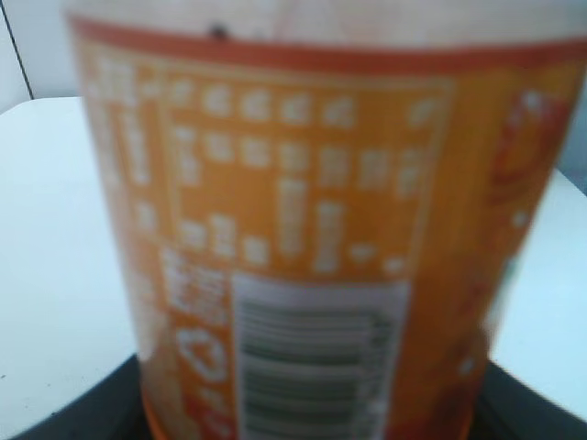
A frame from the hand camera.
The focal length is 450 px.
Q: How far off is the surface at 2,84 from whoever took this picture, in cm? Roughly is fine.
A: It's about 55 cm away.
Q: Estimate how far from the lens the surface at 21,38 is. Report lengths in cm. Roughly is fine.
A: Roughly 56 cm from the viewpoint.
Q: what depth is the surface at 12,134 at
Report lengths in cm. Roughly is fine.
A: The camera is 47 cm from the surface at 12,134.
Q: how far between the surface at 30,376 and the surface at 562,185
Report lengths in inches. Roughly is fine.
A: Estimated: 14 in.
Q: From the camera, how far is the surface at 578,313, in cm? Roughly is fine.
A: Approximately 23 cm.
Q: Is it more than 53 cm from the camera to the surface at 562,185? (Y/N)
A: N
